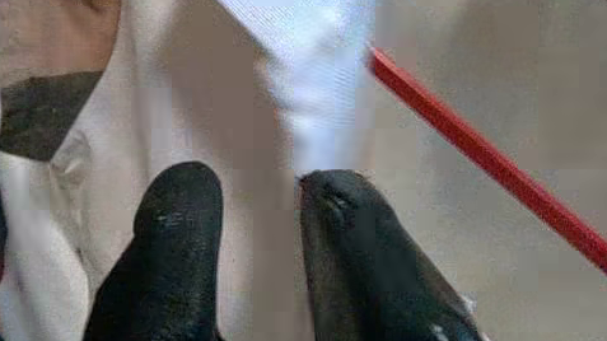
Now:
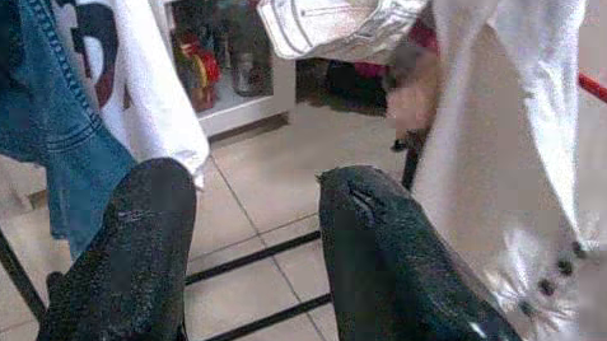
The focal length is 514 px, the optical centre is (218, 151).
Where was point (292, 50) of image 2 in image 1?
hidden
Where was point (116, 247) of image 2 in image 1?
on the gripper
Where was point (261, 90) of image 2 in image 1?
hidden
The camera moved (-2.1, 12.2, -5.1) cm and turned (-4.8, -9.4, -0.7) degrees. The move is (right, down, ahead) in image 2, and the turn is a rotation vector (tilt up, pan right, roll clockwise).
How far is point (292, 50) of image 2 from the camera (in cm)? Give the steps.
Match in image 1: hidden, so can't triangulate
Estimated depth ≈ 64.5 cm
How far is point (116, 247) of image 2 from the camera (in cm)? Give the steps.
Match in image 1: it moves with the camera, so can't triangulate
Estimated depth ≈ 6.9 cm
